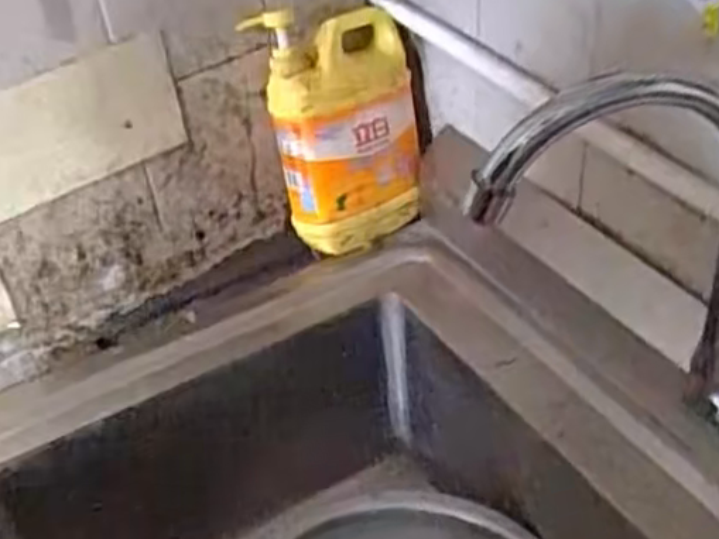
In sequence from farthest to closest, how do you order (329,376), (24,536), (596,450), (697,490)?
(329,376) > (24,536) > (596,450) > (697,490)

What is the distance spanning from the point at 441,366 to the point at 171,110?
1.160 feet

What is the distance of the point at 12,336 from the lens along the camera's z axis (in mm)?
894

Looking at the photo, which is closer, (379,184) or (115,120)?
(115,120)

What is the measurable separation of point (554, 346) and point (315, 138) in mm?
313

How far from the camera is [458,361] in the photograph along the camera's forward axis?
0.873 m

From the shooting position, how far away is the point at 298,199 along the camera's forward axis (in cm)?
94.7

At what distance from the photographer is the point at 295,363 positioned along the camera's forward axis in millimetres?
915

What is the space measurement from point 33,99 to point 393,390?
16.69 inches

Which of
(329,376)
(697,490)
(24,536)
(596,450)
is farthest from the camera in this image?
(329,376)

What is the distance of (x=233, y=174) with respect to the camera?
980mm

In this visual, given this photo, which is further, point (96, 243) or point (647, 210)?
point (96, 243)

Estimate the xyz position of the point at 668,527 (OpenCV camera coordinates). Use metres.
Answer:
(0.235, 0.196, 0.696)

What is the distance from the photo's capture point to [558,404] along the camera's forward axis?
78.7 centimetres

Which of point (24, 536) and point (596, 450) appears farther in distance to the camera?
point (24, 536)

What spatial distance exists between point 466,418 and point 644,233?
0.253 m

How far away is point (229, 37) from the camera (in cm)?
88.8

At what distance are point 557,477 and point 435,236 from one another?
0.282 metres

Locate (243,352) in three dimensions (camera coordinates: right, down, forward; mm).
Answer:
(-110, 79, 903)

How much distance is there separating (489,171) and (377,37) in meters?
0.556

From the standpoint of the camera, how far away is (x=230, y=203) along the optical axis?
3.262ft

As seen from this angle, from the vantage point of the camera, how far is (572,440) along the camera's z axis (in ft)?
2.504

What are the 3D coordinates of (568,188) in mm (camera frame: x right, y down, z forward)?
(184, -72, 810)
